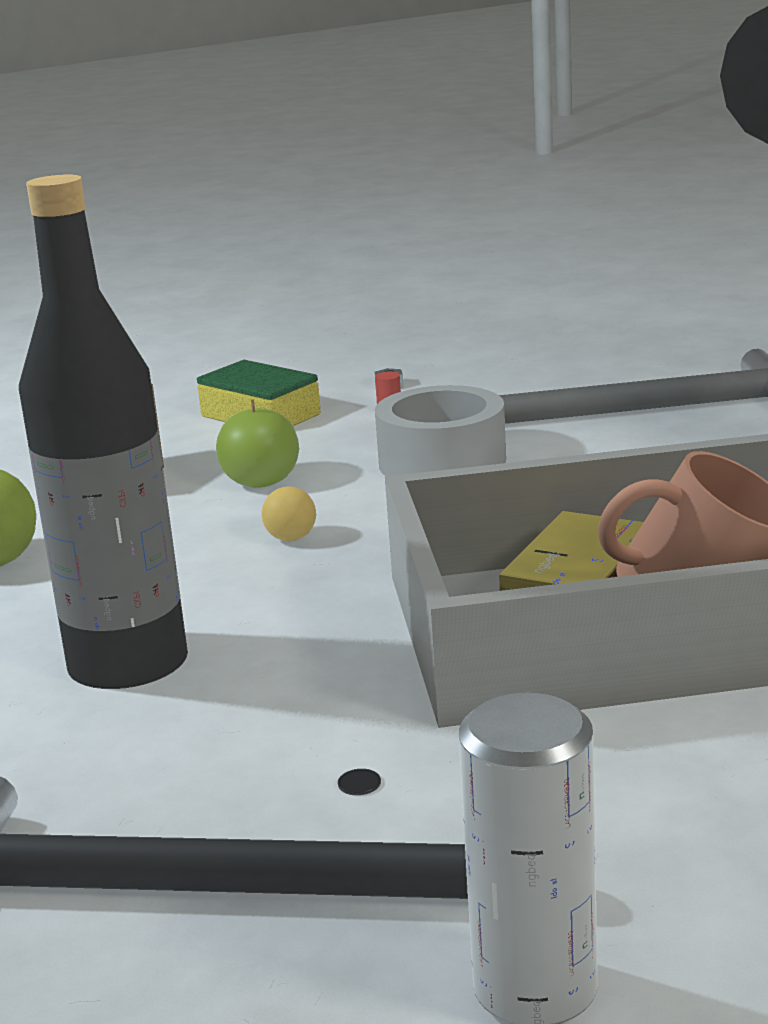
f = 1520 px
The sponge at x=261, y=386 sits 132.3 cm from the camera.
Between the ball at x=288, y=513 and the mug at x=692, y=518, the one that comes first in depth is the mug.
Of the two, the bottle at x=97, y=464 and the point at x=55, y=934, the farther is the bottle at x=97, y=464.
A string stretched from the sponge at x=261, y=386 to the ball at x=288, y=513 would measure 26.8 cm.
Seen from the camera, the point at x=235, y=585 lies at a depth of 104.4 cm.
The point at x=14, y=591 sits 106.0 cm from the camera.
